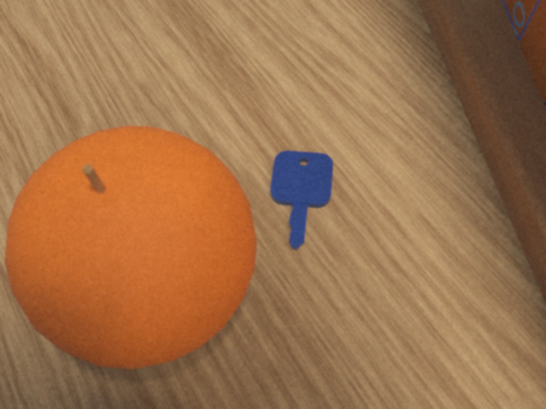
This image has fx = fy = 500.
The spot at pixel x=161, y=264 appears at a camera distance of thirteen centimetres.
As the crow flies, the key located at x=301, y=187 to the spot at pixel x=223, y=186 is seven centimetres.
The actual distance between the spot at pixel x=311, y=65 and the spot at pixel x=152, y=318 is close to sixteen centimetres.
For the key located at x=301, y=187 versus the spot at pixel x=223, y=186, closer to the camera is the spot at pixel x=223, y=186.
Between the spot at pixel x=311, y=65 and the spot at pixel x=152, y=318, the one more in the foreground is the spot at pixel x=152, y=318.
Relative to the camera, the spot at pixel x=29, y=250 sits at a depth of thirteen centimetres.
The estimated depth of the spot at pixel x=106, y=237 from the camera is thirteen centimetres.
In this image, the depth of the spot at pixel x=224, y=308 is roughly fifteen centimetres.
